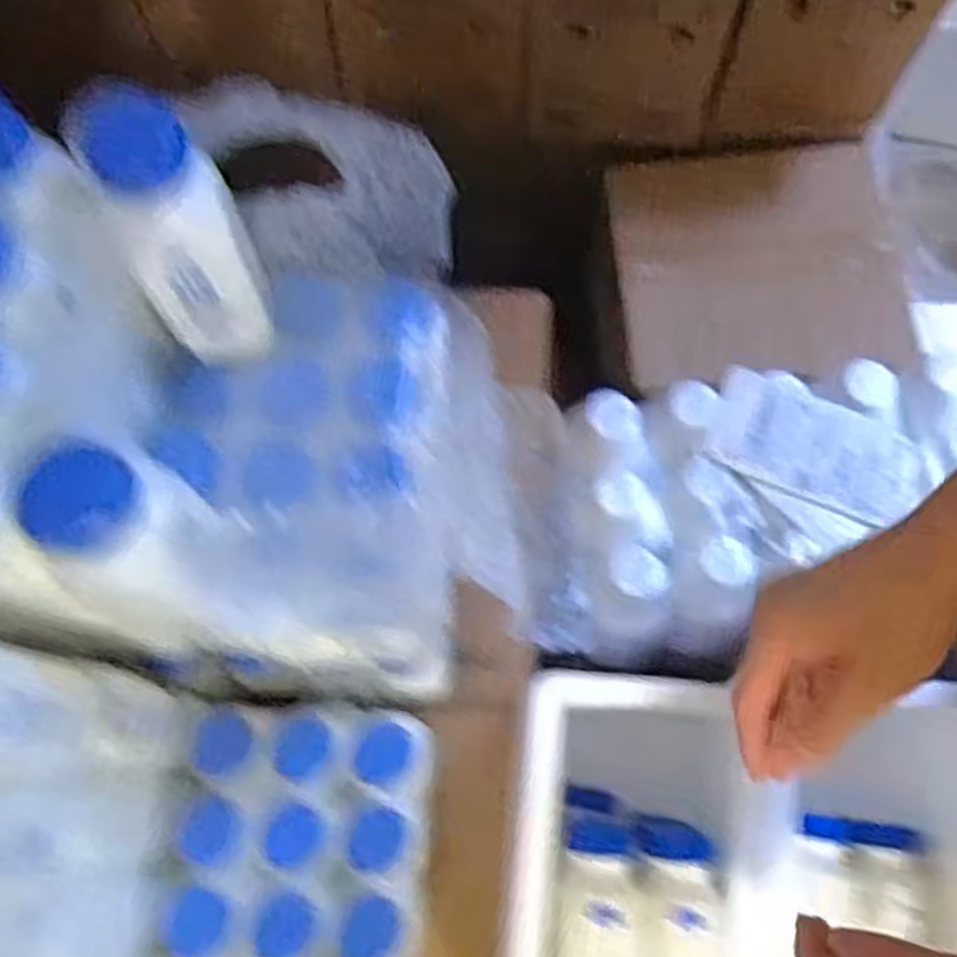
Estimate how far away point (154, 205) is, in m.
0.41
